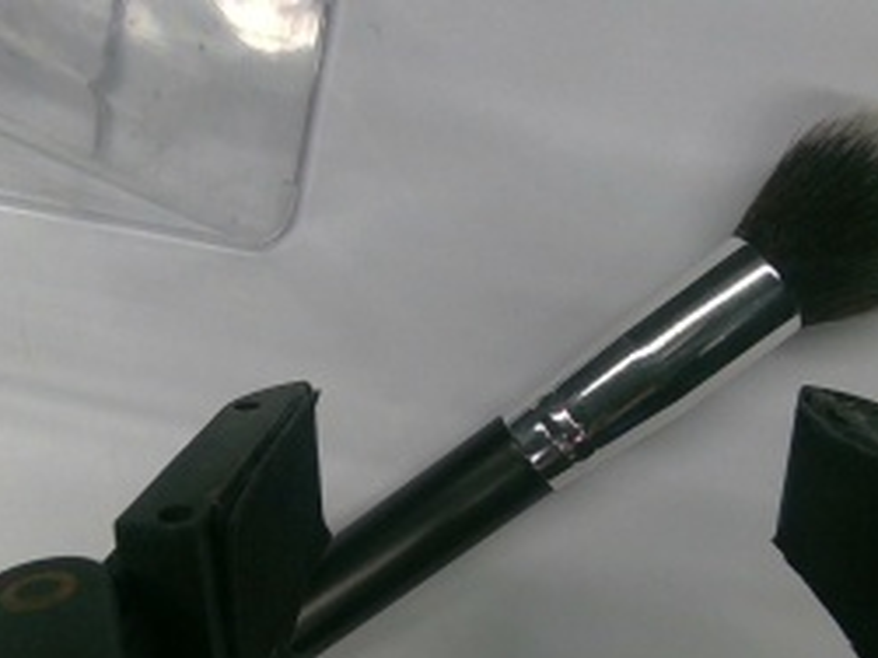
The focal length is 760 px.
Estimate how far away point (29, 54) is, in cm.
14.9
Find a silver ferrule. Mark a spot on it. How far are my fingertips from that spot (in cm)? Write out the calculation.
Where the fingertips would meet: pixel (551, 464), depth ≈ 11.2 cm
Silver ferrule: pixel (722, 316), depth ≈ 12.7 cm
Forward = object depth - fingertip depth = 12.7 - 11.2 = 1.5 cm
Right of the fingertips ≈ 3.0 cm
Down from the fingertips ≈ -2.4 cm
Distance = √(forward² + right² + down²) = √(1.5² + 3.0² + (-2.4)²) = 4.1 cm
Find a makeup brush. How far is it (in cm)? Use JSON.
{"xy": [851, 236], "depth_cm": 12.0}
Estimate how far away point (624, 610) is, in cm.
15.1
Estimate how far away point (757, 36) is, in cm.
14.2
